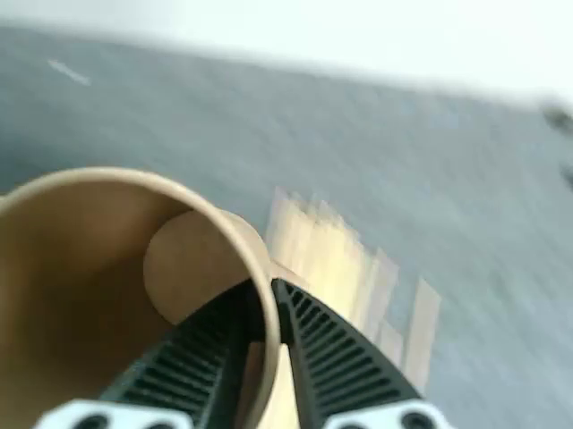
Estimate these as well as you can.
Would you say the spot at (265, 164) is behind the spot at (426, 109), depth-wise, from the camera's view? Reply YES or NO. NO
So how far away from us is the spot at (240, 37) in this picture? 0.43 metres
Tell me the distance from the viewpoint to the spot at (242, 325). 0.11 metres
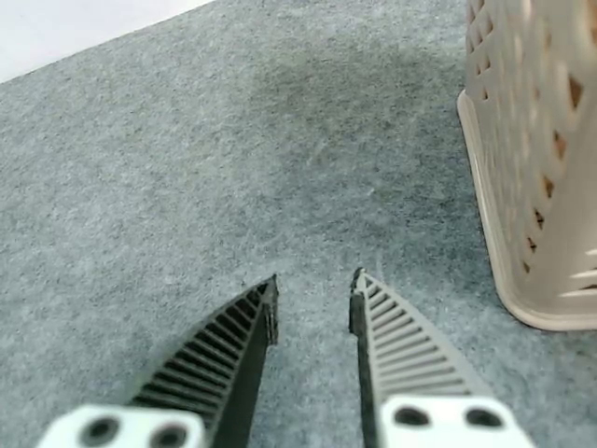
Would you say the basket seen at (522, 205) is behind the spot at (128, 24), depth-wise, from the camera's view? Reply YES or NO. NO
So how far away from us is the spot at (139, 243) in this picture? 0.24 metres
Tell me the distance from the viewpoint to the spot at (377, 208). 0.21 metres
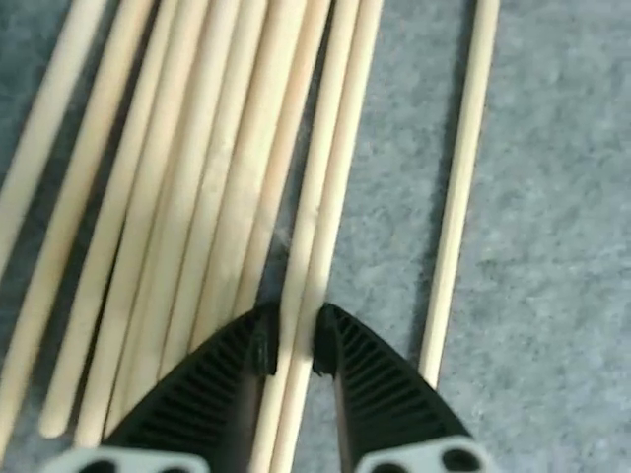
Would you say the spot at (380, 396) is behind the chopstick seen at (313, 211), depth-wise, from the camera's view? Reply YES or NO. NO
So how far away from us is the spot at (421, 64) in this picture? 0.14 metres
Tell me the distance from the viewpoint to the spot at (236, 70). 0.13 metres
